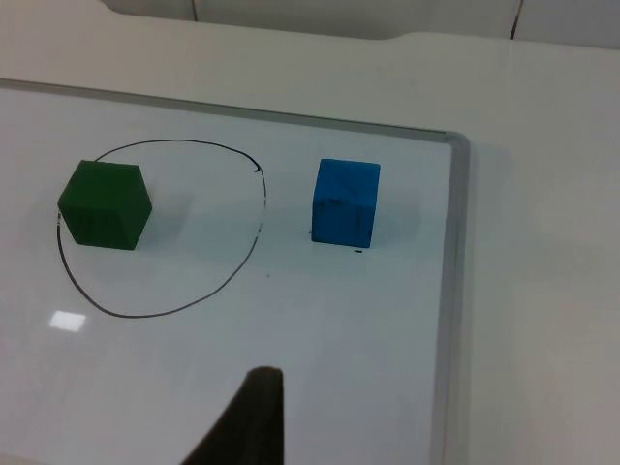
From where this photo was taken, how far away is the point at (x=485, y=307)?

17.7 inches

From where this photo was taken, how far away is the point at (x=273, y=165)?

21.7 inches

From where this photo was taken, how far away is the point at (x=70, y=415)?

15.5 inches

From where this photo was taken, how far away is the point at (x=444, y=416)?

15.3 inches

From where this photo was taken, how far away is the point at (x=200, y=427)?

15.2 inches

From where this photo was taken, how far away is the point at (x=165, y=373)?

16.2 inches

